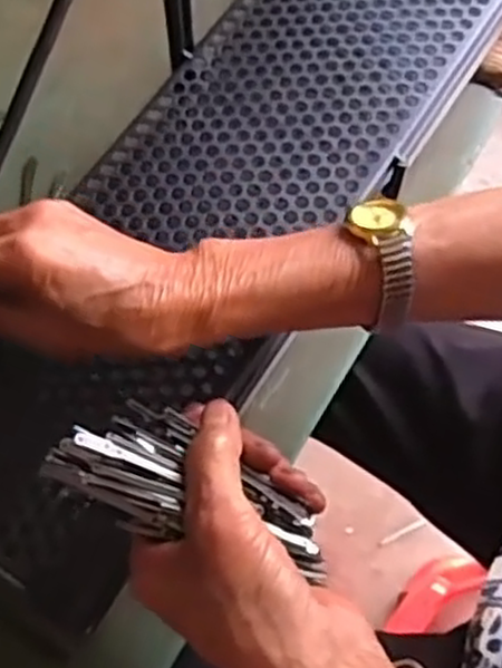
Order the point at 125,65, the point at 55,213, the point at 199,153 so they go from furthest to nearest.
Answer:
the point at 125,65 > the point at 199,153 > the point at 55,213

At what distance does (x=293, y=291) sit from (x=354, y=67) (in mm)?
197

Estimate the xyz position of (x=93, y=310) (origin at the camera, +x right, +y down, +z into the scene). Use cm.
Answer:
(-6.9, -1.0, 36.0)

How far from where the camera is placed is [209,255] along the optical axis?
1.290 ft

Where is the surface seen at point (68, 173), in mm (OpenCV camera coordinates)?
(-126, -111, 566)

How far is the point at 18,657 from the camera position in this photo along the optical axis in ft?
1.38

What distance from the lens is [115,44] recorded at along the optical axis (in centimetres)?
61.6

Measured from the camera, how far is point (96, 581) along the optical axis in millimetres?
392

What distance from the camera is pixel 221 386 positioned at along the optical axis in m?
0.43

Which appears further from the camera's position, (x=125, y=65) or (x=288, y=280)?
(x=125, y=65)

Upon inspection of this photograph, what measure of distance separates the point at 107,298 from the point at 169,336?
34 millimetres

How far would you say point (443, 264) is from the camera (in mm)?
386

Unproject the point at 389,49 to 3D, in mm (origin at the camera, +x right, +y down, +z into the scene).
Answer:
(84, -174, 518)

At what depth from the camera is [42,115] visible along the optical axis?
557 mm

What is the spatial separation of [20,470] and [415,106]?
0.30m

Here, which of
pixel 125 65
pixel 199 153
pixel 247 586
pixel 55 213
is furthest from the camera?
pixel 125 65

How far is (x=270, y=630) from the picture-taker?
0.30 meters

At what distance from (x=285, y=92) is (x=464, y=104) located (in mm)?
152

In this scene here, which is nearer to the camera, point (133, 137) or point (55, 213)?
point (55, 213)

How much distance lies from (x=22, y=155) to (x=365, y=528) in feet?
2.27

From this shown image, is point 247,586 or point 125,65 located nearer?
point 247,586

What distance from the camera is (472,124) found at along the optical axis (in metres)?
0.58

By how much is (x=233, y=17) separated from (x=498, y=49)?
0.20m
